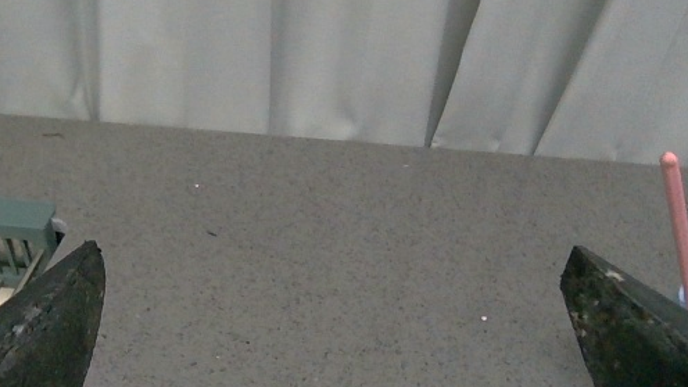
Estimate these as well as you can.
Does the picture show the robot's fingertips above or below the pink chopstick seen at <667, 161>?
below
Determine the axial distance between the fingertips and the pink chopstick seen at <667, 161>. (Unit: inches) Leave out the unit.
6.4
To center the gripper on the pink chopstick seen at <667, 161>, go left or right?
right
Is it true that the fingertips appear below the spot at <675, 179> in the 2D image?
yes
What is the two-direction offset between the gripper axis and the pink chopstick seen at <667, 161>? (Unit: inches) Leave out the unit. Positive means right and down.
7.5, 2.9
